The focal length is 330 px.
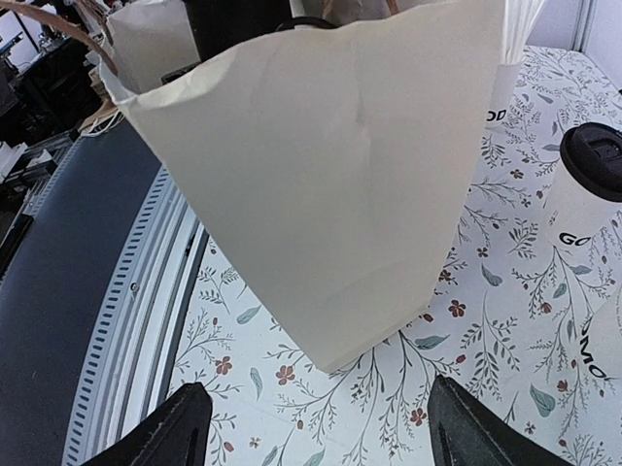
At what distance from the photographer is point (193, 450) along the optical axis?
7.9cm

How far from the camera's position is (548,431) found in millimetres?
197

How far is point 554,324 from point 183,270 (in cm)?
40.3

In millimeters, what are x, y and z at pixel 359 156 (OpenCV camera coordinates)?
(15, -24, 107)

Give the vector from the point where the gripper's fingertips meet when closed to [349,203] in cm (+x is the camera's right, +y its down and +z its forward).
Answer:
(1.2, -6.2, 2.9)

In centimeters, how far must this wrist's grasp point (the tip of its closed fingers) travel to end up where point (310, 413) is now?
19.3

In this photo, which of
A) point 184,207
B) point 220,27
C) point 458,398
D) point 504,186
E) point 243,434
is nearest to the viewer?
point 458,398

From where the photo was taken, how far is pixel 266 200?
10.7 cm

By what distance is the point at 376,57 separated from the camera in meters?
0.082

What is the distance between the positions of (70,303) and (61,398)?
13.7 centimetres

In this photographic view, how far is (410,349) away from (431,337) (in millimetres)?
22

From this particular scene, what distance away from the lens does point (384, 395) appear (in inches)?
9.97

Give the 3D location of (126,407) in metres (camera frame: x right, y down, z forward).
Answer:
(-0.198, 0.189, 0.281)

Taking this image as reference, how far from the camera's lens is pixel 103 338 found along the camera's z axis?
334mm

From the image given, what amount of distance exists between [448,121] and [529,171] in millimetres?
328

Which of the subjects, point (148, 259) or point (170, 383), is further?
point (148, 259)

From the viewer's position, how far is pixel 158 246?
1.307ft

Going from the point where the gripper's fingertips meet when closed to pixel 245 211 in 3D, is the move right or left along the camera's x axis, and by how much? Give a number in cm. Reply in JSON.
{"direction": "left", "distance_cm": 2.3}

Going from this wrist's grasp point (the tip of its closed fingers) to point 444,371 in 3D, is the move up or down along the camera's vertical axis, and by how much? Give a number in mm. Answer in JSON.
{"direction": "down", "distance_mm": 69}

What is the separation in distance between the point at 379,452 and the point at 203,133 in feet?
0.872

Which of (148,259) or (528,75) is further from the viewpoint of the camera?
(528,75)

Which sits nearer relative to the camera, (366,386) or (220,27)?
(220,27)

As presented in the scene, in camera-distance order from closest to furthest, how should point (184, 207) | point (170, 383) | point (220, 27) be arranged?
point (220, 27) < point (170, 383) < point (184, 207)

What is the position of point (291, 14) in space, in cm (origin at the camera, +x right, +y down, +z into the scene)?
(-1.1, -11.2, 14.6)

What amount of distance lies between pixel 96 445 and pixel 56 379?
116mm

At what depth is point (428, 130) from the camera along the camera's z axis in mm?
110

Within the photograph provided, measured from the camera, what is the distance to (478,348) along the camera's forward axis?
257 mm
